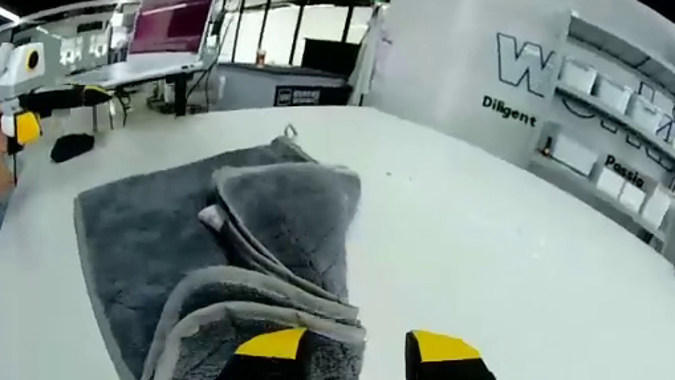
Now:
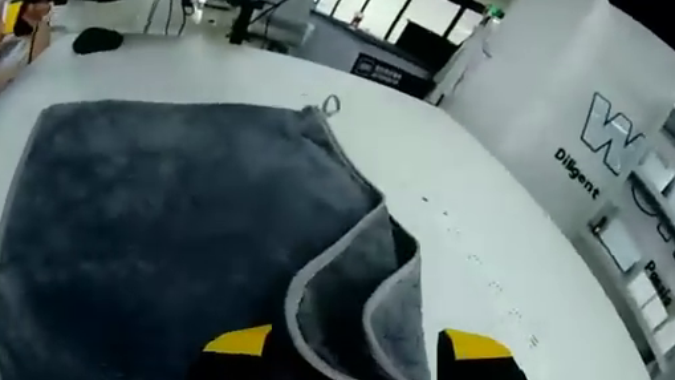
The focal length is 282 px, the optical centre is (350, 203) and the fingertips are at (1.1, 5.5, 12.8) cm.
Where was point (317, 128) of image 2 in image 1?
[290, 150]
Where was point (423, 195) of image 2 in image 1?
[386, 171]
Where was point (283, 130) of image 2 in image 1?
[270, 160]
